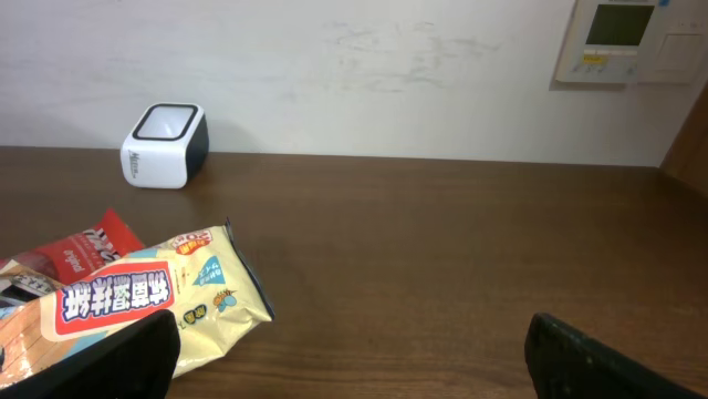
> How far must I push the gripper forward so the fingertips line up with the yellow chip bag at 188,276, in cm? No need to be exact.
16 cm
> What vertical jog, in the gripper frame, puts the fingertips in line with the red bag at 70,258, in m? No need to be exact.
Down 0.11 m
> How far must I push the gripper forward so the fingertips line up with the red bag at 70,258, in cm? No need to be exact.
19 cm
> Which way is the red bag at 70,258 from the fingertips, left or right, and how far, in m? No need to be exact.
Left 0.25 m
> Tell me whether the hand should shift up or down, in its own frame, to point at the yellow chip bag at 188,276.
Down
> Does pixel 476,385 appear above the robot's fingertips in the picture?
No
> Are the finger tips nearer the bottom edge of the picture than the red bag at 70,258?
Yes
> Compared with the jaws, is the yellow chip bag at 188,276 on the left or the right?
Left
